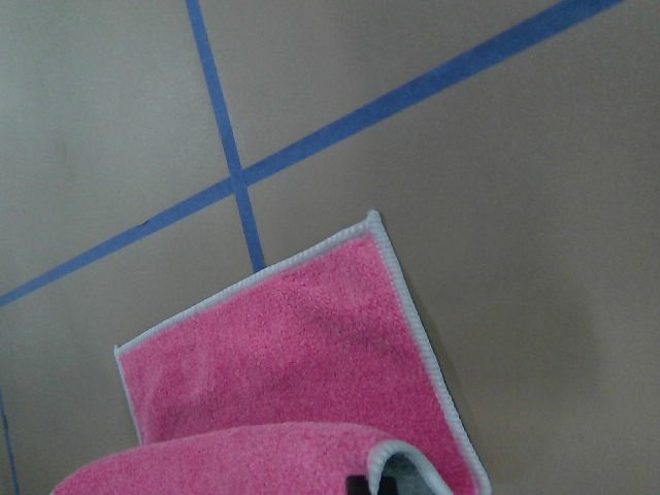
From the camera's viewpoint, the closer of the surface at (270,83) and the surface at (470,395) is the surface at (470,395).
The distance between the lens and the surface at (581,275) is one hundred seventy-five millimetres.
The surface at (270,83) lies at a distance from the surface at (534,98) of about one hundred thirty-four millimetres.
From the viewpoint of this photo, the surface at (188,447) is two hundred forty-one millimetres away.
